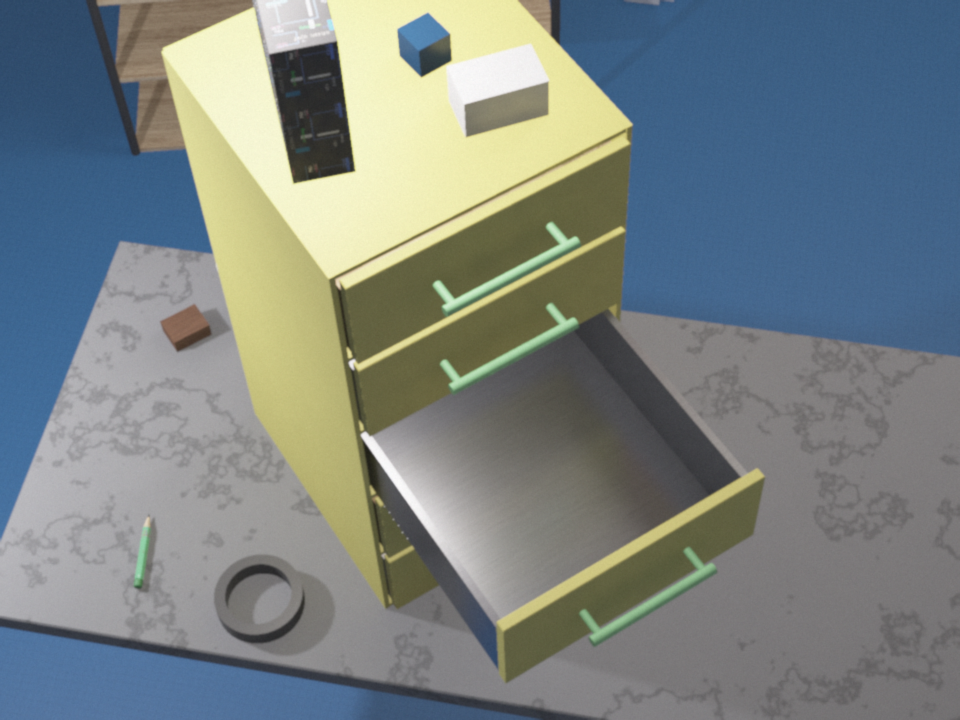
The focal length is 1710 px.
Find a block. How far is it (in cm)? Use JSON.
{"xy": [186, 327], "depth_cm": 216.5}
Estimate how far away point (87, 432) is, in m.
2.105
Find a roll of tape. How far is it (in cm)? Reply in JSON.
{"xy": [246, 571], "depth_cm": 197.2}
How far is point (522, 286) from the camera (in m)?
1.599
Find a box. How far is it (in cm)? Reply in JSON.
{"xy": [307, 86], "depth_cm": 140.9}
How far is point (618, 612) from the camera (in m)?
1.655
